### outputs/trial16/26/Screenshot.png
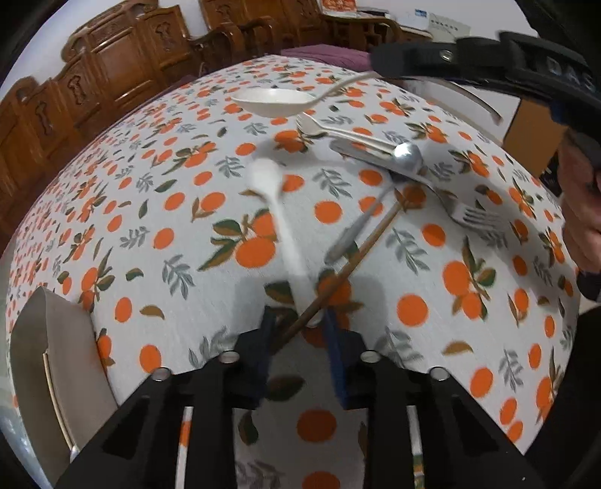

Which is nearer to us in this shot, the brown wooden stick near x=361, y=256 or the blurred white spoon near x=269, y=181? brown wooden stick
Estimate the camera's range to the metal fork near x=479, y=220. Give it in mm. 155
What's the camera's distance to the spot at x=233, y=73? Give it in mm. 384
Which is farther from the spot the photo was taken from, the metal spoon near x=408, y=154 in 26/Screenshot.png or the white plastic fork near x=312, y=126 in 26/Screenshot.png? white plastic fork
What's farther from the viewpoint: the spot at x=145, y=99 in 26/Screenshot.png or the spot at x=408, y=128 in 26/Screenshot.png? spot at x=145, y=99 in 26/Screenshot.png
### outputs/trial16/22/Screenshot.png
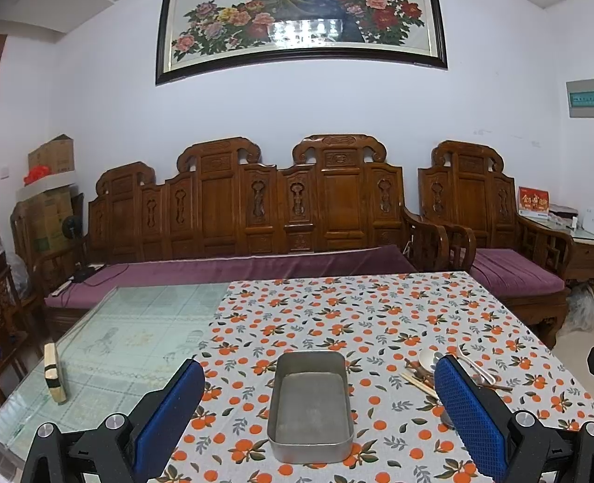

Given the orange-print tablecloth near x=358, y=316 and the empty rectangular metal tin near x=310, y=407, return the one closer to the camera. empty rectangular metal tin
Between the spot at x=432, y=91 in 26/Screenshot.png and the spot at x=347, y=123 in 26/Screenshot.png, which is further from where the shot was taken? spot at x=432, y=91 in 26/Screenshot.png
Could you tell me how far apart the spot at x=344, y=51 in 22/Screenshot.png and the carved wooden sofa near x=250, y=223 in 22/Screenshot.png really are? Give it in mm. 1170
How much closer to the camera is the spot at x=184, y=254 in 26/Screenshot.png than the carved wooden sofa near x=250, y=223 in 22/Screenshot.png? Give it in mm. 1447
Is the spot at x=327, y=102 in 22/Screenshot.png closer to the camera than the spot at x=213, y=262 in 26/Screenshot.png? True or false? false
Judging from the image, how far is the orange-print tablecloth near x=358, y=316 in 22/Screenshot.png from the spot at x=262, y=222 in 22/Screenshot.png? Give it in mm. 1008
